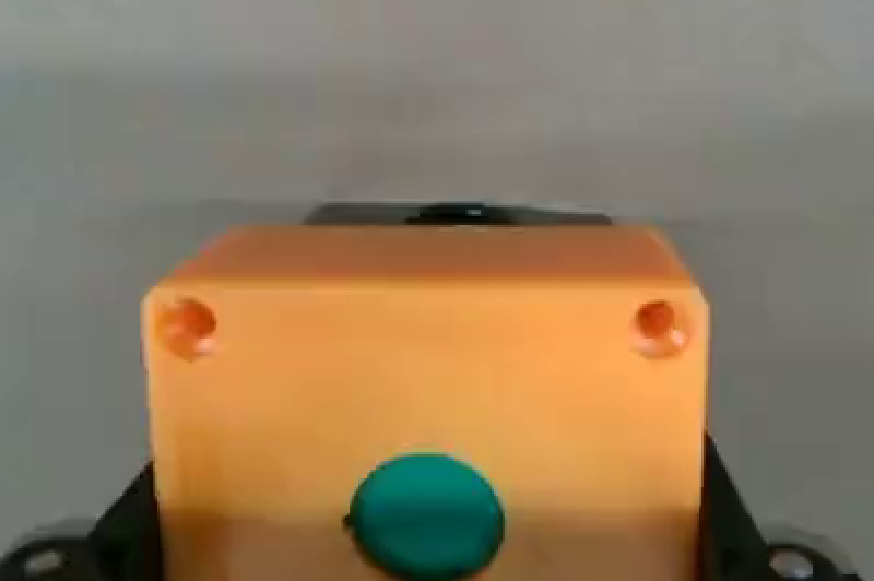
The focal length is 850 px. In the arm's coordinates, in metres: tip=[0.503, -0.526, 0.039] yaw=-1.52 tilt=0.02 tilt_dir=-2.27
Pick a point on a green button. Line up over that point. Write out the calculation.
Green button: pixel (427, 520)
Spot straight below the gripper: (448, 450)
Error right in the image ≈ -0.001 m
Error up in the image ≈ 0.008 m (as if seen from straight overhead; perspective puts the point's pixel below the landing spot)
Image right, in the arm's axes = (cos(yaw), sin(yaw)) = (cos(-1.52), sin(-1.52)) = (0.051, -0.999)
Image up, in the arm's axes = (-sin(yaw), cos(yaw)) = (0.999, 0.051)
Move = error right × image right + error up × image up = -0.001 × (0.051, -0.999) + 0.008 × (0.999, 0.051) = (0.008, 0.001) m
Target = tip + move = (0.503, -0.526) + (0.008, 0.001) = (0.511, -0.525) m
Distance to move = √(0.008² + 0.001²) = 0.008 m
Lined up to begin with (within 0.02 m)? 0.008 < 0.02, so yes
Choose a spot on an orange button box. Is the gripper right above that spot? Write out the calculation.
Orange button box: pixel (427, 405)
Spot straight below the gripper: (448, 450)
Error right in the image ≈ -0.001 m
Error up in the image ≈ 0.025 m
Image right, in the arm's axes = (cos(yaw), sin(yaw)) = (cos(-1.52), sin(-1.52)) = (0.051, -0.999)
Image up, in the arm's axes = (-sin(yaw), cos(yaw)) = (0.999, 0.051)
Move = error right × image right + error up × image up = -0.001 × (0.051, -0.999) + 0.025 × (0.999, 0.051) = (0.025, 0.002) m
Target = tip + move = (0.503, -0.526) + (0.025, 0.002) = (0.528, -0.524) m
Distance to move = √(0.025² + 0.002²) = 0.025 m
Lined up (within 0.02 m)? 0.025 ≥ 0.02, so no
